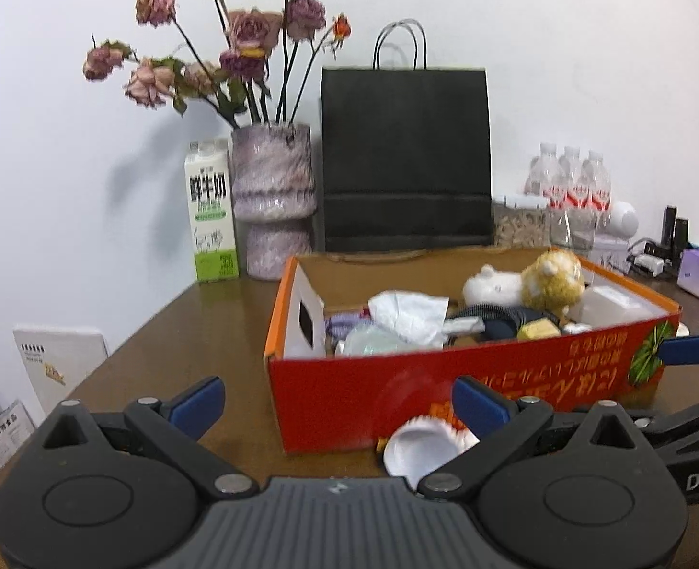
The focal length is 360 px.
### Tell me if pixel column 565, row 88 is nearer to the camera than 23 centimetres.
No

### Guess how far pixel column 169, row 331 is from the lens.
38.7 centimetres

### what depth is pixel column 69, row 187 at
62.4 centimetres

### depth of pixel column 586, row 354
19.8 centimetres

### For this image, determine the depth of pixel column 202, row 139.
60.5 centimetres

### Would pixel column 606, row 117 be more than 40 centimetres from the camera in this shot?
Yes

